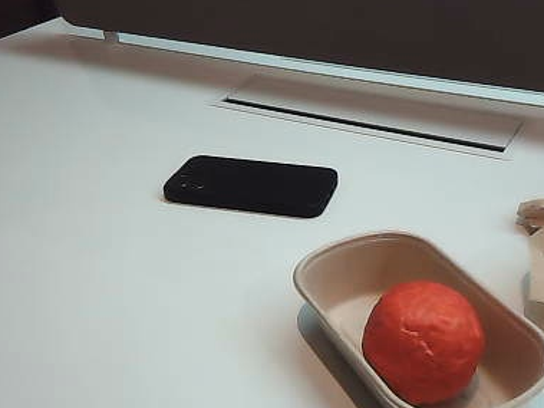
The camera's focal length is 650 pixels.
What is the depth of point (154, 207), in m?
0.64
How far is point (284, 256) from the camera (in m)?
0.56
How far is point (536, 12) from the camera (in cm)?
72.1
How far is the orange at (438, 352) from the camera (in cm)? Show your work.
Real size ≈ 7.3 cm
Endpoints: (381, 295), (469, 383)
Apparent size = √((469 - 381)² + (383 - 295)²) = 124 px
Distance from the camera = focal length · real size / apparent size = 650 · 7.3 / 124 = 38.3 cm
